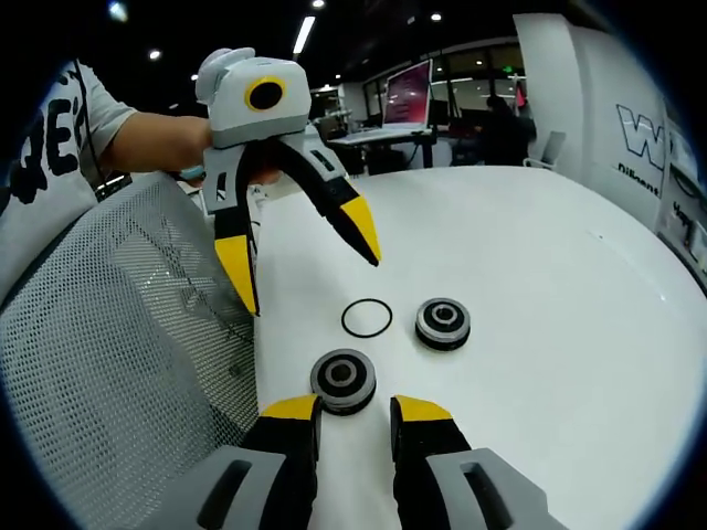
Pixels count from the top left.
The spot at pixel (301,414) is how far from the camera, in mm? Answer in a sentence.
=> The range from the camera to the spot at pixel (301,414) is 86 mm.
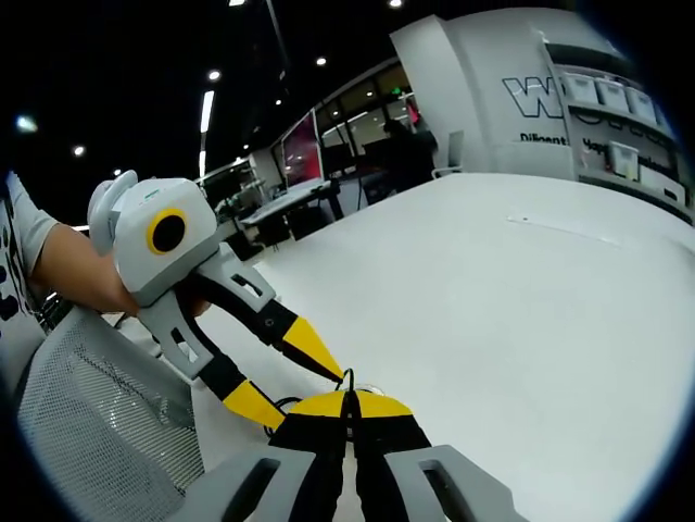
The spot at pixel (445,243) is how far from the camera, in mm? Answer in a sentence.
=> The range from the camera to the spot at pixel (445,243) is 339 mm.
